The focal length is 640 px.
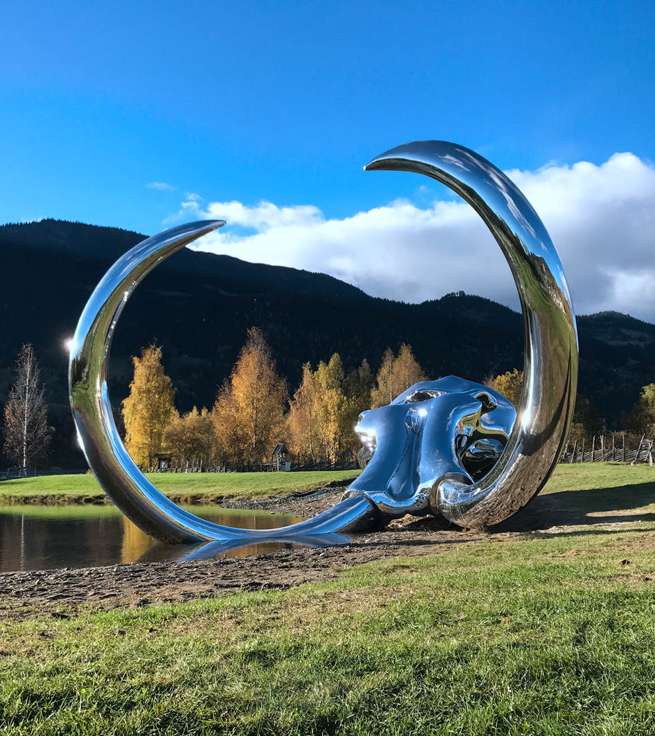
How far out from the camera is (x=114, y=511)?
65.9 feet

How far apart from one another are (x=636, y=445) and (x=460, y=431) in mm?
54943

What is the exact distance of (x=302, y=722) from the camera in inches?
117

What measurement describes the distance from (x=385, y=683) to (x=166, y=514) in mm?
7577

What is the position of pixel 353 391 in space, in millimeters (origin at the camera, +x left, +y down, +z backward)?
(-2324, 2082, -56562)

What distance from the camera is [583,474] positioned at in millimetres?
20047

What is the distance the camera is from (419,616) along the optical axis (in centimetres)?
467

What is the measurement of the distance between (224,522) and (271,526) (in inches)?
64.4

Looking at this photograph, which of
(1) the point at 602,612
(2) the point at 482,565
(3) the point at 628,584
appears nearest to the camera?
(1) the point at 602,612

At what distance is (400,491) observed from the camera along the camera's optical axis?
12219mm

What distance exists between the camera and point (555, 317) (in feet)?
25.6

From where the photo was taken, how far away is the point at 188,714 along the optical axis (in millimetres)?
3045

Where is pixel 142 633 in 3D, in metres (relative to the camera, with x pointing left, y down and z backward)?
(1.31, 1.87, -4.51)

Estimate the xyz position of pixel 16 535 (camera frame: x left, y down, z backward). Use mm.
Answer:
(6797, 3663, -13984)

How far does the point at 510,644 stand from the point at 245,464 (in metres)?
38.2

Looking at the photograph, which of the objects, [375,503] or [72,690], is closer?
[72,690]

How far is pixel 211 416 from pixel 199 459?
21.1ft

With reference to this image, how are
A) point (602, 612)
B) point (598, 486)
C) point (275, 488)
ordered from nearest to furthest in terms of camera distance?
point (602, 612) < point (598, 486) < point (275, 488)

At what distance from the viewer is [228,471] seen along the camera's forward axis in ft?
135

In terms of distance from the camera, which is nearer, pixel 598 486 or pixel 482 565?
pixel 482 565

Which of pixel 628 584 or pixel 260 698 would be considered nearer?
pixel 260 698

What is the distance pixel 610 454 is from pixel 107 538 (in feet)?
98.6

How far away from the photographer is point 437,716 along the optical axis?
3.01 meters
